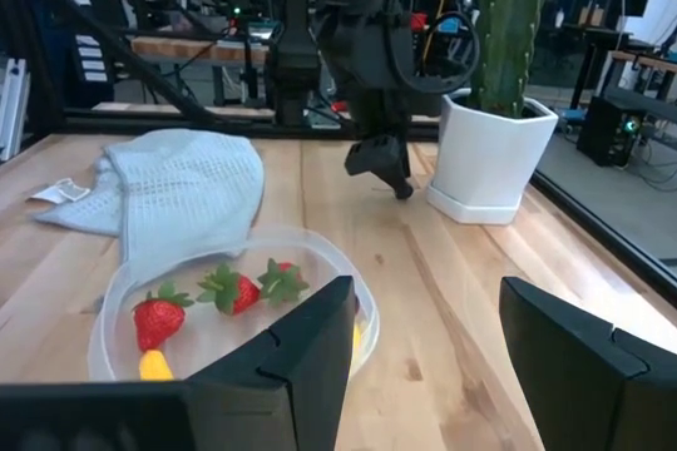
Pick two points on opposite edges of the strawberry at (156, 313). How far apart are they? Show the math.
Physical size: about 2.9 cm
Edges: (146, 301), (173, 333)
Size in the image = sqrt((173 - 146)^2 + (333 - 301)^2) = 42 px
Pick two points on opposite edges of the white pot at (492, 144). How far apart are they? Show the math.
Physical size: about 10.9 cm
Edges: (439, 151), (534, 167)
Size in the image = sqrt((534 - 439)^2 + (167 - 151)^2) = 96 px
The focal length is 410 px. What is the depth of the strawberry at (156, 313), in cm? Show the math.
Distance = focal length * physical size / size in the image = 410 * 2.9 / 42 = 28.3 cm
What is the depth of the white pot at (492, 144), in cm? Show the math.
Distance = focal length * physical size / size in the image = 410 * 10.9 / 96 = 46.6 cm
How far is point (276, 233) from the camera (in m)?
0.411
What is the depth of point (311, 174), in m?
0.558
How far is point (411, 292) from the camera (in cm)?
36.7
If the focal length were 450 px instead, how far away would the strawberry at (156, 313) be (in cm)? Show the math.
Distance = focal length * physical size / size in the image = 450 * 2.9 / 42 = 31.1 cm
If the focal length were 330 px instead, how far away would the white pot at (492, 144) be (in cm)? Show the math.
Distance = focal length * physical size / size in the image = 330 * 10.9 / 96 = 37.5 cm
